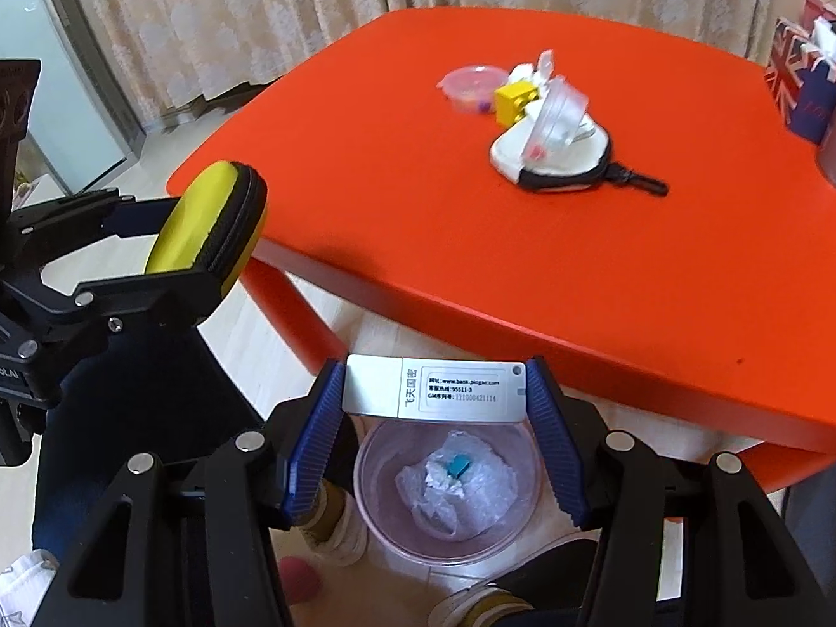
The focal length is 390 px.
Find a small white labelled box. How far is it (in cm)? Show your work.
Location: (432, 389)
Edges: (434, 421), (437, 359)
Size in pixels = sqrt((437 - 434)^2 + (421 - 359)^2) = 62 px
True size ≈ 1.9 cm
Depth = focal length * true size / size in pixels = 390 * 1.9 / 62 = 12.0 cm
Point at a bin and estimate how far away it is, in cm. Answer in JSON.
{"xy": [453, 525], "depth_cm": 44.8}
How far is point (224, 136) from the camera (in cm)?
38.5
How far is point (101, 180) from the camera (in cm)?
148.4
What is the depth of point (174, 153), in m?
1.50
